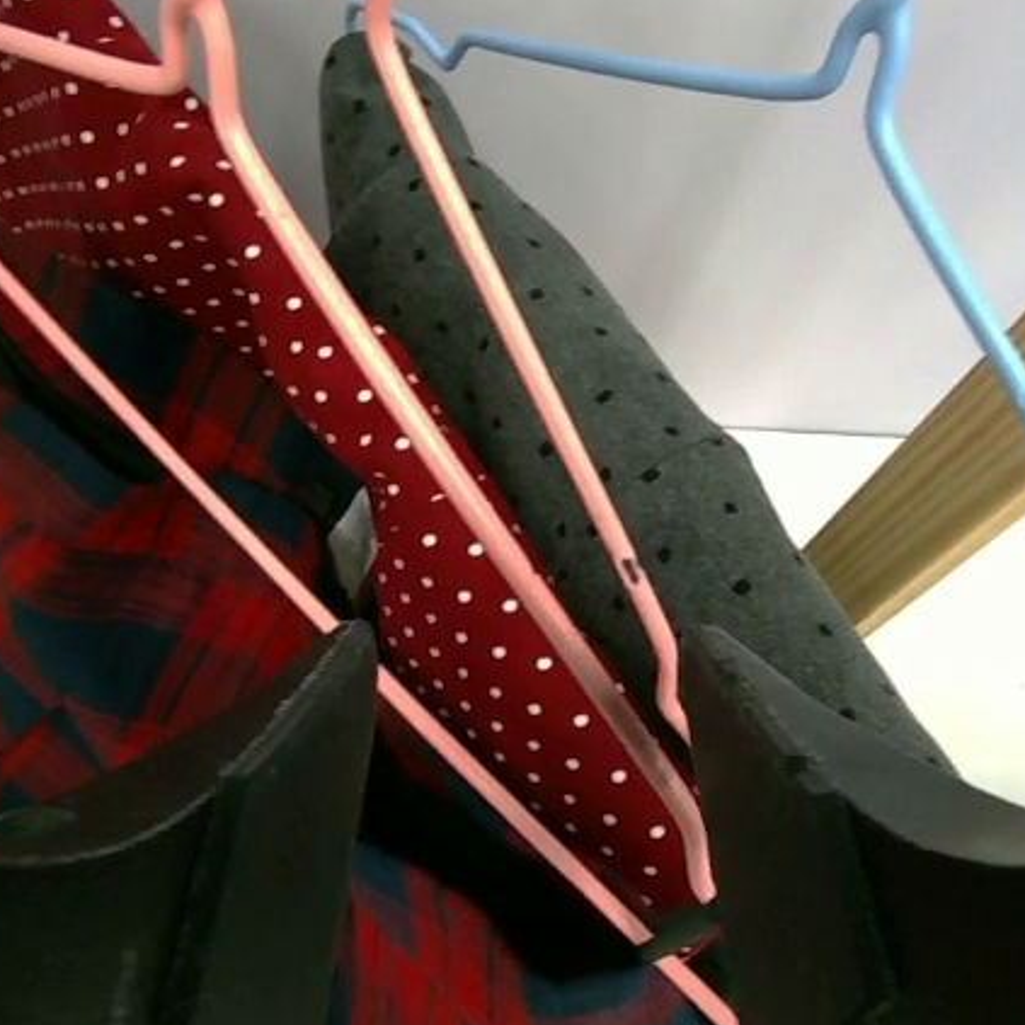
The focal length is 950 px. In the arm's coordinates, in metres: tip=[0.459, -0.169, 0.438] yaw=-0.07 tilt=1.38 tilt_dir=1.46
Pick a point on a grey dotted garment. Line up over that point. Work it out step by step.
Grey dotted garment: pixel (667, 473)
Where the gripper would land: (449, 804)
Offset right in the picture: about 0.047 m
Offset up in the picture: about 0.079 m
Picture right, in the arm's axes = (cos(yaw), sin(yaw)) = (cos(-0.07), sin(-0.07)) = (0.998, -0.070)
Picture up, in the arm's axes = (-sin(yaw), cos(yaw)) = (0.070, 0.998)
Move = offset right * picture right + offset up * picture up = 0.047 * (0.998, -0.070) + 0.079 * (0.070, 0.998) = (0.052, 0.076) m
Target = tip + move = (0.459, -0.169) + (0.052, 0.076) = (0.511, -0.093) m
Length of the move = sqrt(0.052^2 + 0.076^2) = 0.092 m
Lined up before moving (within 0.02 m)? 0.092 >= 0.02, so no
